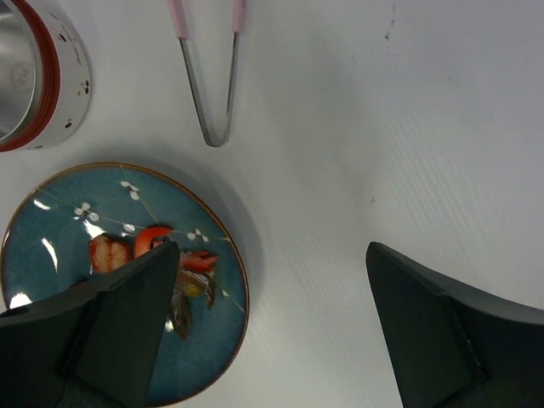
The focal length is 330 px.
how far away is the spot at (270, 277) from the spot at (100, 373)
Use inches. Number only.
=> 8.1
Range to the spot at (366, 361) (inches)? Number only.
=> 11.4
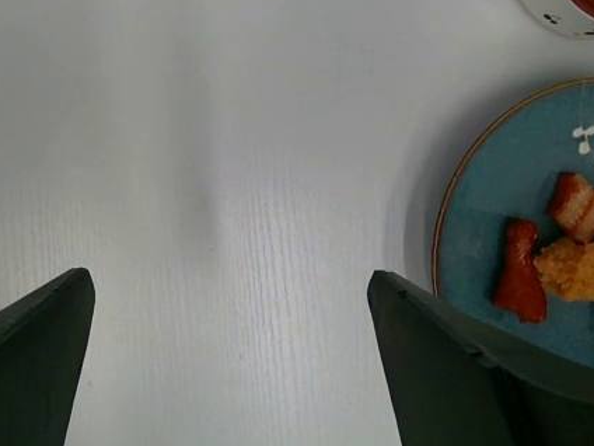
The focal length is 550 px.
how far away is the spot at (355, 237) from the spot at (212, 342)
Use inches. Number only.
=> 4.3
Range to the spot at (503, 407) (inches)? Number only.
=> 3.2
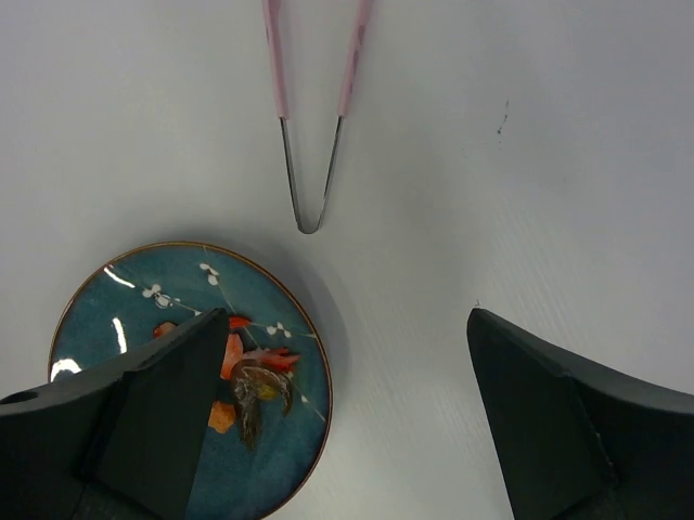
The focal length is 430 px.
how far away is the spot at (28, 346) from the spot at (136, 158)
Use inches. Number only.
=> 7.1
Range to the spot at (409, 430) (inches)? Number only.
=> 12.4
